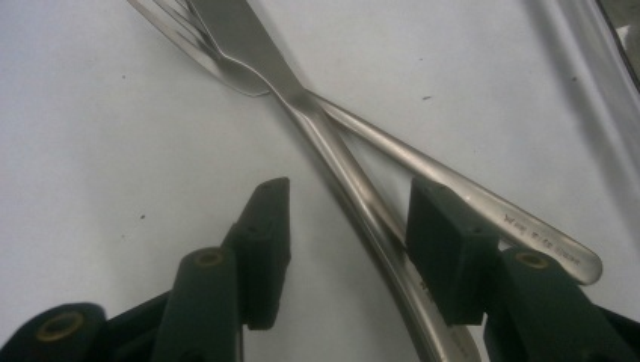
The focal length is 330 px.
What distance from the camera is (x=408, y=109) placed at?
0.403ft

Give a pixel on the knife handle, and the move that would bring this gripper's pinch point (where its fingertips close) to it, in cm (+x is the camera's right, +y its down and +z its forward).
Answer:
(343, 177), offset (0.0, -0.8, 0.4)

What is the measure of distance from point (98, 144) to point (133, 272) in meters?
0.05

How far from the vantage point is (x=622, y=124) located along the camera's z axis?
118 millimetres

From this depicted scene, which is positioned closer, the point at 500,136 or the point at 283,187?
the point at 283,187

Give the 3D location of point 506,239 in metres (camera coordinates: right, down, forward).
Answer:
(0.066, 0.021, 0.116)

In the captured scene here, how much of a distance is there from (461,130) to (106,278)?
144 mm

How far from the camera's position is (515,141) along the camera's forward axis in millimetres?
120

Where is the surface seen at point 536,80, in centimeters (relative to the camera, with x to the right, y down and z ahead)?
(8.1, -3.7, 12.1)

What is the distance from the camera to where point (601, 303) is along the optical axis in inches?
4.47

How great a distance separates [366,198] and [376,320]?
4.4cm

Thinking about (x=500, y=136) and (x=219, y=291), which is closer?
(x=219, y=291)

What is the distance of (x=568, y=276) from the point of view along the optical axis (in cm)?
6.1

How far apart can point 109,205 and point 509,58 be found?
0.16m

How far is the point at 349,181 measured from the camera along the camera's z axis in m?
0.12

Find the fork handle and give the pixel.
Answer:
[483,204]

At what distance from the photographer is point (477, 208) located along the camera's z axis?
4.58 inches

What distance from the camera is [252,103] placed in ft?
0.41

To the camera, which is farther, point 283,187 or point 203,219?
point 203,219
